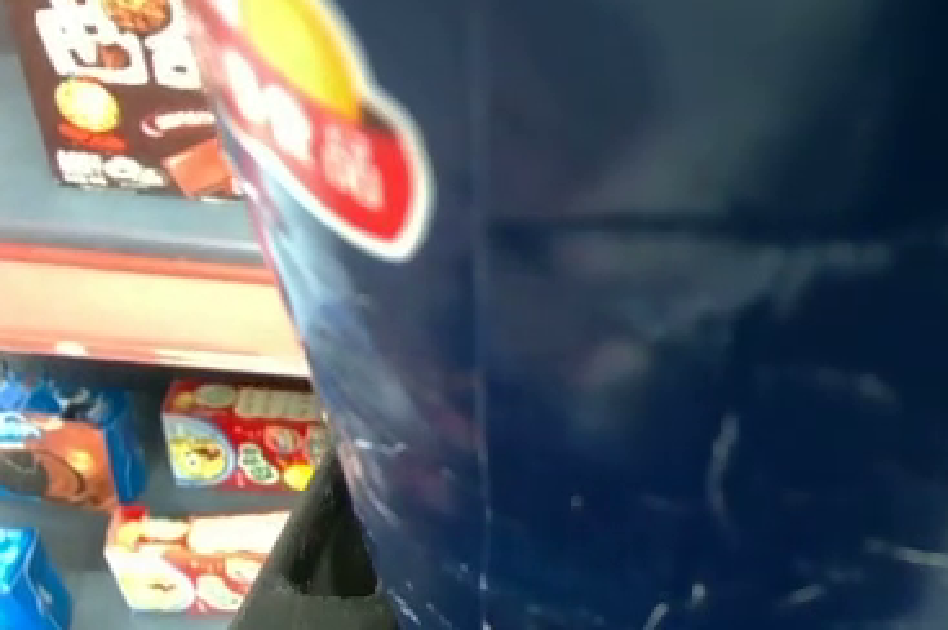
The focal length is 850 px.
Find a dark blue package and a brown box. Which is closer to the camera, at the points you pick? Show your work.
Dark blue package: pixel (42, 432), depth ≈ 63.7 cm
Brown box: pixel (127, 127), depth ≈ 31.4 cm
Compare the depths: 31.4 < 63.7
Closer: brown box
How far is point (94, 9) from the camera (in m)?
0.28
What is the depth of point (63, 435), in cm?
63.8
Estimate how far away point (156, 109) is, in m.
0.31
